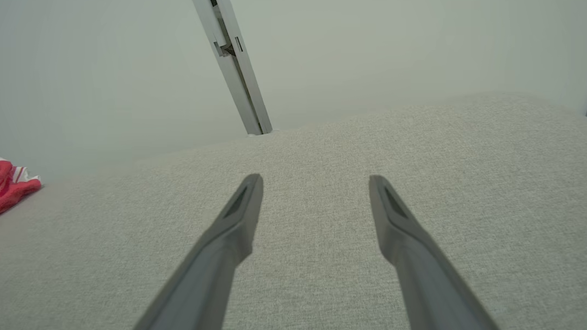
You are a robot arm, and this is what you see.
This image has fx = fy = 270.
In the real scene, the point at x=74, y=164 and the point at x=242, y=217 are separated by 106.0 cm, point to point.
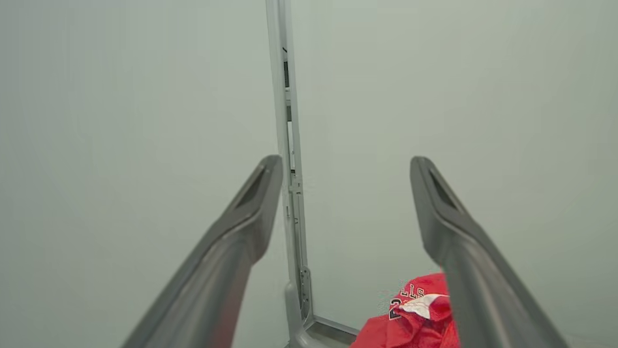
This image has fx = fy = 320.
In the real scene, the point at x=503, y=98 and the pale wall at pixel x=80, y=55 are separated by 74.0 cm, point to point.
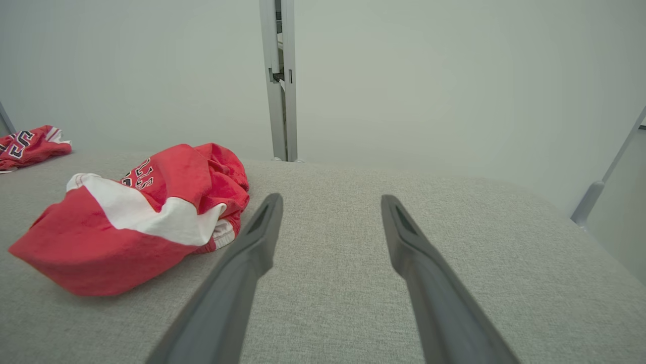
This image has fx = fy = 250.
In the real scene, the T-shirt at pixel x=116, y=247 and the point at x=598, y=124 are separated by 104.8 cm, point to point.
